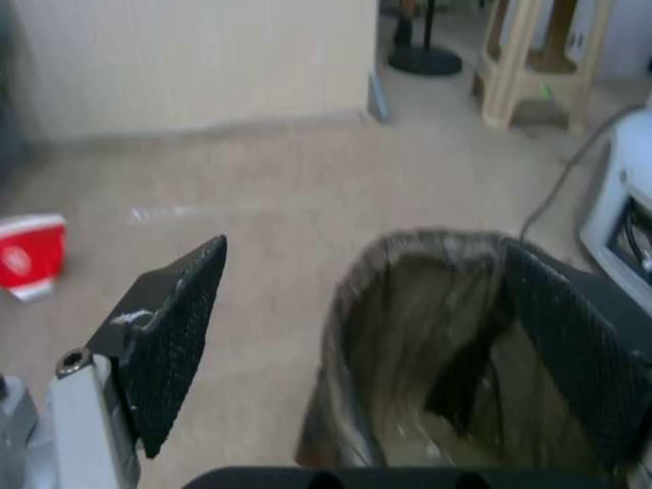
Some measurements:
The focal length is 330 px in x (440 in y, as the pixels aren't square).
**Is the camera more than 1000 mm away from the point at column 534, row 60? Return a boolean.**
true

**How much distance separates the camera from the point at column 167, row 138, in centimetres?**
112.1 cm

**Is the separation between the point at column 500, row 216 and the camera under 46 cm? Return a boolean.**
false

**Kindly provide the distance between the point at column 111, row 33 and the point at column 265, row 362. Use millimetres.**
946 mm

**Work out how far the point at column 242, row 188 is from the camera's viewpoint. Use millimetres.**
926 mm

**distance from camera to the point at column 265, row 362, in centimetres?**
56.2 cm

